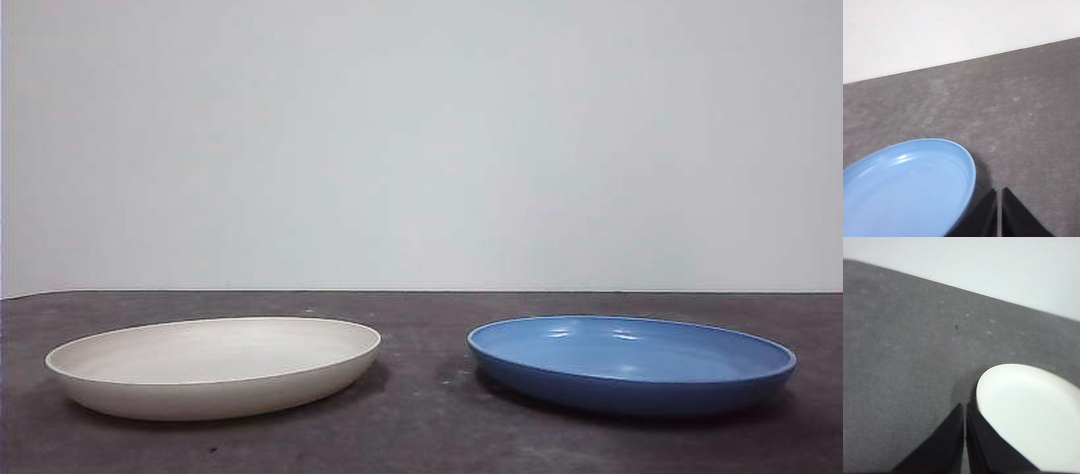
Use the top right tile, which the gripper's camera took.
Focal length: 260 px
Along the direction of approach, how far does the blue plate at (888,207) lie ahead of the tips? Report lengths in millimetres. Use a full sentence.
Along the tool axis, the blue plate at (888,207) sits beyond the tool tip by 149 millimetres.
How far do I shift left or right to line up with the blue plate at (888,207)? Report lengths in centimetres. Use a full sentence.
In the left-right direction, the blue plate at (888,207) is displaced from the claw by 12.6 centimetres left.
